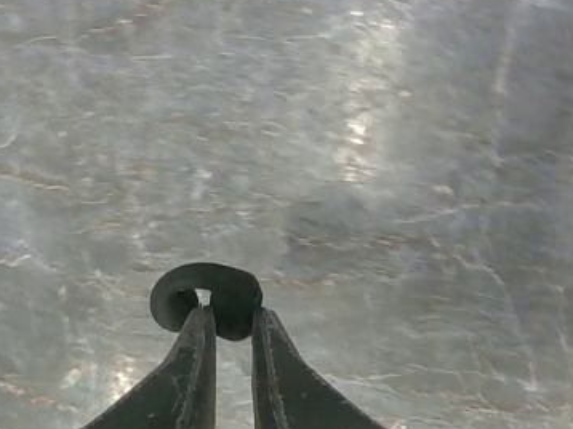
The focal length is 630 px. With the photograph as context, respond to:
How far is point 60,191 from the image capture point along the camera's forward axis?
0.713 feet

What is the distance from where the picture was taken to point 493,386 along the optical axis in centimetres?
17.1

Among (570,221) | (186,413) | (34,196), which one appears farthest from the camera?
(34,196)

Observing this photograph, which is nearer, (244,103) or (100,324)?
(244,103)

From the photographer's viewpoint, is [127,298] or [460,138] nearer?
[460,138]

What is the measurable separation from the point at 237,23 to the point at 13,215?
117 mm

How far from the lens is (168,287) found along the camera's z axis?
16.2 centimetres

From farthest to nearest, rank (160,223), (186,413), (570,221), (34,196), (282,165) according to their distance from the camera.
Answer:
(34,196), (160,223), (282,165), (570,221), (186,413)

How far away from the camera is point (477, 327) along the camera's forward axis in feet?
0.553

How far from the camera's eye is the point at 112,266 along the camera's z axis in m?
0.216

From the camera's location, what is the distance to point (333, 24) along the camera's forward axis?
165 mm

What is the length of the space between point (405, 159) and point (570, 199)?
40 mm

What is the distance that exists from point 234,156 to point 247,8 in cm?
4.1

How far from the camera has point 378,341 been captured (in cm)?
18.1

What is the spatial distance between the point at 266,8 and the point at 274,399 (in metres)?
0.116

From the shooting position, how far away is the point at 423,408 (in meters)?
0.180

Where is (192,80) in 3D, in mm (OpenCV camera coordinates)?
(-28, -40, 186)

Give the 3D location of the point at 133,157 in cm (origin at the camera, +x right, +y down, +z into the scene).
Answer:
(-5.0, -1.8, 20.1)

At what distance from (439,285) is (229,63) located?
85 mm

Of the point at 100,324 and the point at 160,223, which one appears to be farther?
the point at 100,324

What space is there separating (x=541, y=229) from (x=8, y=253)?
0.188m

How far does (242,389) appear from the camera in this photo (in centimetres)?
20.5

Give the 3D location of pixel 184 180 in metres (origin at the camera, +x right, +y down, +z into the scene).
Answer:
(-0.032, -0.011, 0.195)
